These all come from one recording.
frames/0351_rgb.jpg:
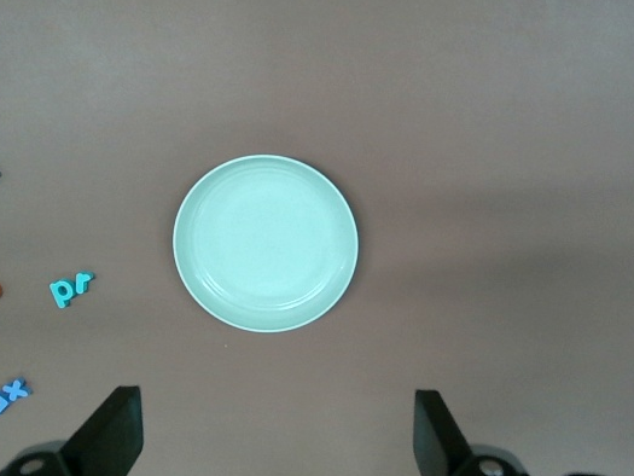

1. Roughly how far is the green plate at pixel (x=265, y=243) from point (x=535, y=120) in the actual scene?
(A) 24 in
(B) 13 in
(B) 13 in
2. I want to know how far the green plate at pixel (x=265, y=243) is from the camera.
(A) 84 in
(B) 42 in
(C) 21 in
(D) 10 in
(C) 21 in
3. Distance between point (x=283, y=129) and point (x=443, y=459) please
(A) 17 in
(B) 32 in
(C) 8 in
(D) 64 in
(A) 17 in
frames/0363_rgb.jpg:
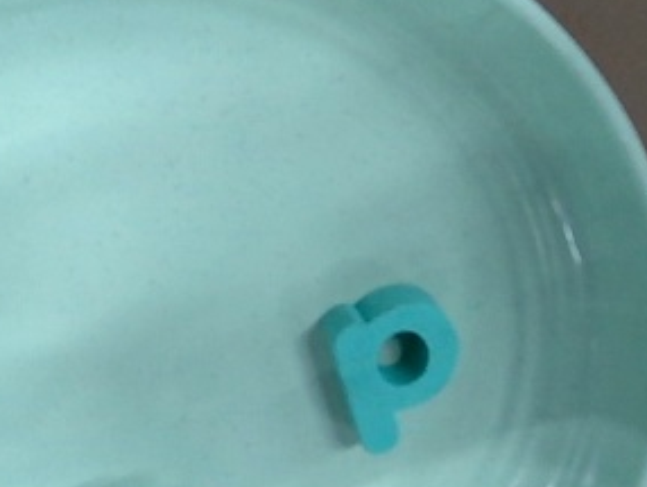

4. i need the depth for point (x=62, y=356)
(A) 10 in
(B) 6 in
(B) 6 in
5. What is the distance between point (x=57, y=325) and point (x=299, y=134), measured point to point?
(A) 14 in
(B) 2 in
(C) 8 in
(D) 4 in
(B) 2 in
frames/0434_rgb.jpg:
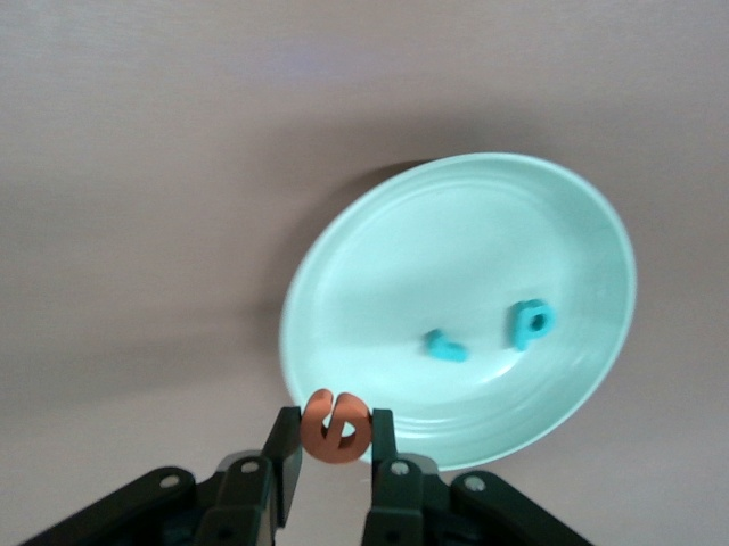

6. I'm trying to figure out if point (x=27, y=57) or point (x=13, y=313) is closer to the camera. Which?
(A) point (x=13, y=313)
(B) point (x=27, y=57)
(B) point (x=27, y=57)
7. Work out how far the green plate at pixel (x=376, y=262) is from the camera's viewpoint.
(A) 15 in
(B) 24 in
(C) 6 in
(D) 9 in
(D) 9 in
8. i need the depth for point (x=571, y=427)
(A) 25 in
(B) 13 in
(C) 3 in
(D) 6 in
(B) 13 in
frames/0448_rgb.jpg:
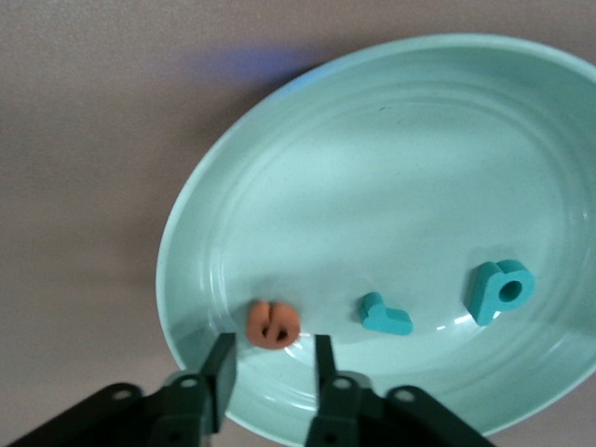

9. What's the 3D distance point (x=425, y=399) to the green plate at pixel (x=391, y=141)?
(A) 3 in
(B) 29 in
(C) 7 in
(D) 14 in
(A) 3 in
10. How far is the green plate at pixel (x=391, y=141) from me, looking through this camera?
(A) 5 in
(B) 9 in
(A) 5 in
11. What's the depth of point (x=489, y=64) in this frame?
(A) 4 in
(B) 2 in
(A) 4 in
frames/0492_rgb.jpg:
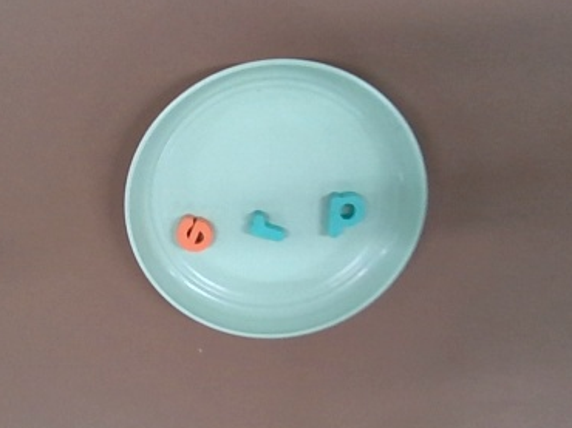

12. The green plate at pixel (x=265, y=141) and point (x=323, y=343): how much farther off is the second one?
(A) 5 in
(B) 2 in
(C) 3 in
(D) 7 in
(C) 3 in
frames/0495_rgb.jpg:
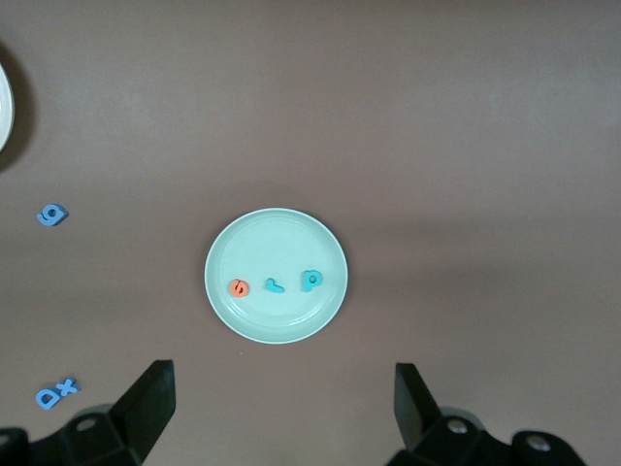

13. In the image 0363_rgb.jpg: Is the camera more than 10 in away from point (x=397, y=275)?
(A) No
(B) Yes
(A) No
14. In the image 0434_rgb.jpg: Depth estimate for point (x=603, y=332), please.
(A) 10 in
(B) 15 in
(A) 10 in
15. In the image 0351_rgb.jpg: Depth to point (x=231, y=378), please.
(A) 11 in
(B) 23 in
(B) 23 in
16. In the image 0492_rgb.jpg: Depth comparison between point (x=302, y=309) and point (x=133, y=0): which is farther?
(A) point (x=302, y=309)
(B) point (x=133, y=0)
(A) point (x=302, y=309)
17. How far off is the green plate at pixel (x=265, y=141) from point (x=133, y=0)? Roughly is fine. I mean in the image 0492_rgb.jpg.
5 in
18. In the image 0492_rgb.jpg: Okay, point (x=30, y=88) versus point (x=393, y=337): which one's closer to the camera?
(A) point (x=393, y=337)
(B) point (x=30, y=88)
(B) point (x=30, y=88)
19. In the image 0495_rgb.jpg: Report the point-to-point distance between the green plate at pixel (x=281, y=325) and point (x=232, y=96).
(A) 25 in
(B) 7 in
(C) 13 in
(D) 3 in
(C) 13 in
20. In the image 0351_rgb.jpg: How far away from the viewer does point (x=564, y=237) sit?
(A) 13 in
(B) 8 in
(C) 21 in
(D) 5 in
(C) 21 in
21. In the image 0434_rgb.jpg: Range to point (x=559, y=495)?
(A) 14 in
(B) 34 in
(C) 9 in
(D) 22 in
(A) 14 in
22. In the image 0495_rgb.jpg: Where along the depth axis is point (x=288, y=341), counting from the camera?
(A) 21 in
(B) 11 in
(A) 21 in
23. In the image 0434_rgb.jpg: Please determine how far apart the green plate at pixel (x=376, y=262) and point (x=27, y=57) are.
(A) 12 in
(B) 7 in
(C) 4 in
(B) 7 in
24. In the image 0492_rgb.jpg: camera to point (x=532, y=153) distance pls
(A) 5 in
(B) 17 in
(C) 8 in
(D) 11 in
(B) 17 in
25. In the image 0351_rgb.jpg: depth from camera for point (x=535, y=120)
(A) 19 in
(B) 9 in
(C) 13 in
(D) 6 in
(A) 19 in
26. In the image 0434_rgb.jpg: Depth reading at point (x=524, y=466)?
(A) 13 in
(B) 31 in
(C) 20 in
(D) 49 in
(A) 13 in
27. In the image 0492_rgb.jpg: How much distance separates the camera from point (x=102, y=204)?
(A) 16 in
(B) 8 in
(A) 16 in
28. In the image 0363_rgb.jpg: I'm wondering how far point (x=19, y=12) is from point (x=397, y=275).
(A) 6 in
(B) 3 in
(B) 3 in
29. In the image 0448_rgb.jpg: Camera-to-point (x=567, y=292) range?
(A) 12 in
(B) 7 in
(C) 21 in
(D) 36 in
(B) 7 in
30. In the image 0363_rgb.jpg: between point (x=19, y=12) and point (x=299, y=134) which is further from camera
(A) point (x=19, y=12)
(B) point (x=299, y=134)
(B) point (x=299, y=134)
